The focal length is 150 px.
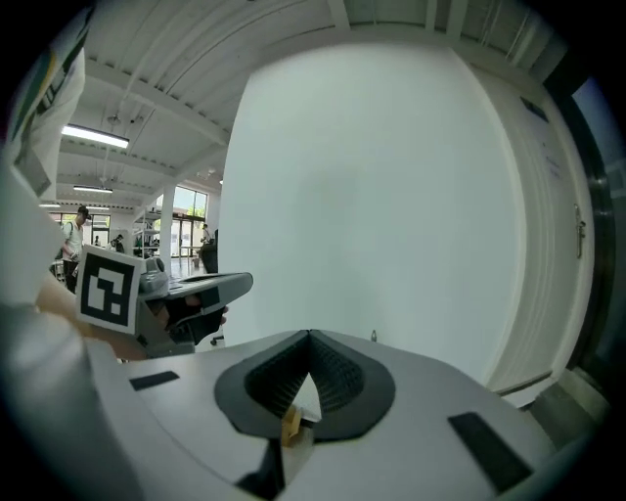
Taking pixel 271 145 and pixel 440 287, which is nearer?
pixel 440 287

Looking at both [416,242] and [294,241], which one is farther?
[294,241]

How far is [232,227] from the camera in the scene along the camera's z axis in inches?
29.26

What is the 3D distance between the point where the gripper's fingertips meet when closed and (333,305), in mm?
518

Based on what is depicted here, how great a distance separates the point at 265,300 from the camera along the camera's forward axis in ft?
2.25

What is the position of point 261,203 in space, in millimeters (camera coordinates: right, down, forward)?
(-245, -233, 680)

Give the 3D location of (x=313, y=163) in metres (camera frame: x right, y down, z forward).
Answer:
(0.006, -0.383, 0.595)

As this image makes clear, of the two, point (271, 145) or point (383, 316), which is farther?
point (271, 145)

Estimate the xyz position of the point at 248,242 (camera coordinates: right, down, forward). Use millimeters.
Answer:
(-317, -44, 708)

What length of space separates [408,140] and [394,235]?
0.42 meters

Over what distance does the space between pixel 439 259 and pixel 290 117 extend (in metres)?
0.96

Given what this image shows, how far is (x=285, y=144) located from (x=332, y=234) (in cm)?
51.4

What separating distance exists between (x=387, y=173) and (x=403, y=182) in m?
0.07

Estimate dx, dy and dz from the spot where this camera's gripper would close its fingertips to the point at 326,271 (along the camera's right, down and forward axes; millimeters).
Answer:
(64, 30, 484)

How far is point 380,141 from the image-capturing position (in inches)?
19.84

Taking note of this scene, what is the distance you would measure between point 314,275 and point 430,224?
501 millimetres

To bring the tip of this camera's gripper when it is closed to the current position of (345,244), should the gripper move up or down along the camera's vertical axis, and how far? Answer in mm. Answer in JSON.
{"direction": "up", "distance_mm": 80}

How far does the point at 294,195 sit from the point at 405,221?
46.4 centimetres

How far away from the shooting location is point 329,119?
0.56 m

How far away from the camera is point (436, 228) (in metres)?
0.46

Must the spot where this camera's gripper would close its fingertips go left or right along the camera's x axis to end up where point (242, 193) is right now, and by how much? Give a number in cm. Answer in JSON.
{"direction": "left", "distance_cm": 36.8}

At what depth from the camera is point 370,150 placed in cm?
51.9

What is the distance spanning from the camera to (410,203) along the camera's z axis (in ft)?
1.59

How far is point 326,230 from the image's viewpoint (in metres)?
0.59

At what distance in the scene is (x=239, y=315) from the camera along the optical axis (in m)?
0.75
